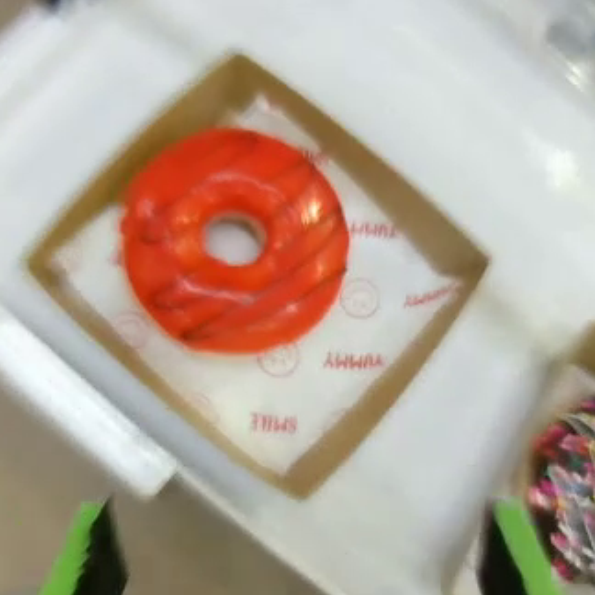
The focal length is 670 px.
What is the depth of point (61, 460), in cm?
26.6
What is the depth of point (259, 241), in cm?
26.3
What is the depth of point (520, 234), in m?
0.303
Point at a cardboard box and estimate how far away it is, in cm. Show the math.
Position in the image: (226, 90)
Endpoints: (123, 151), (402, 390)
Span in the image = √((402 − 123)² + (390 − 151)²) = 367 px
Actual span ≈ 14.5 cm
Depth = focal length × actual span / span in the image = 670 × 14.5 / 367 = 26.5 cm
